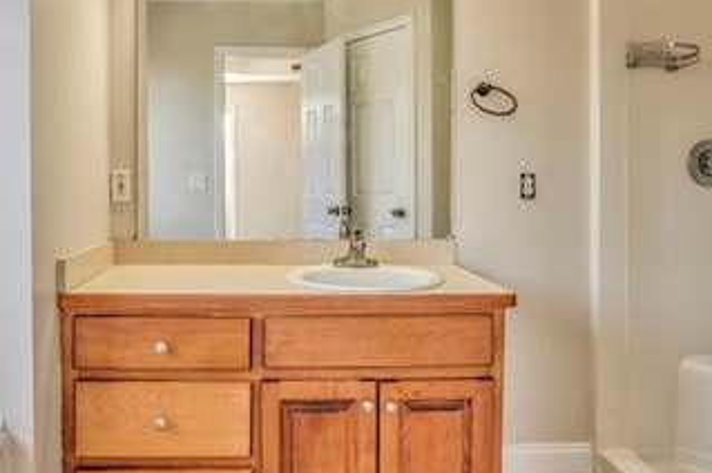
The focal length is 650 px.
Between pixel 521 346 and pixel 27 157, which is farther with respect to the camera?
pixel 521 346

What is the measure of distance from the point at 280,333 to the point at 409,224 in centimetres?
80

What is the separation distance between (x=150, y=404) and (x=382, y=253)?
3.28 ft

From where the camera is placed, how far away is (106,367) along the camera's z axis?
1723 millimetres

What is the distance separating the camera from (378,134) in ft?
7.77

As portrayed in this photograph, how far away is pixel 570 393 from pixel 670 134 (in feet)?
3.37

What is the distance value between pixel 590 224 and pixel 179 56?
1636 mm

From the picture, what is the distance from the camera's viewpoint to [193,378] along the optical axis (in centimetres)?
176

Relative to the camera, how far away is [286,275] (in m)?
2.09

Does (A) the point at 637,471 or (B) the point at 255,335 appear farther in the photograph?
(A) the point at 637,471

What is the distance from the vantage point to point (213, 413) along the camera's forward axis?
5.81ft

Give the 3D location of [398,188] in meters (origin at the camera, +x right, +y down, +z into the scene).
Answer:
(0.14, -0.18, 2.39)

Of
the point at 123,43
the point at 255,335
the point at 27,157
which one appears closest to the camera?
the point at 27,157

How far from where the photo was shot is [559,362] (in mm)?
2549

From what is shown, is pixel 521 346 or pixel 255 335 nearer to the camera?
pixel 255 335

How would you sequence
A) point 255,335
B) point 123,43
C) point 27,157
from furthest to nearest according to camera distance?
point 123,43 → point 255,335 → point 27,157

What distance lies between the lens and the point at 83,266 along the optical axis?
1.85m

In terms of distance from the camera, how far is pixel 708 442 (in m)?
2.50

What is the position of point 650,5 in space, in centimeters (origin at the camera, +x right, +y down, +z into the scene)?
(106, -85, 243)

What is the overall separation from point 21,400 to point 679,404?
2.25 m

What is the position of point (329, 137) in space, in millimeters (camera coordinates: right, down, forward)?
(-106, -367, 2337)

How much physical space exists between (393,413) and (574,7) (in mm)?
1627

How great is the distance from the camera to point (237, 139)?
7.53ft
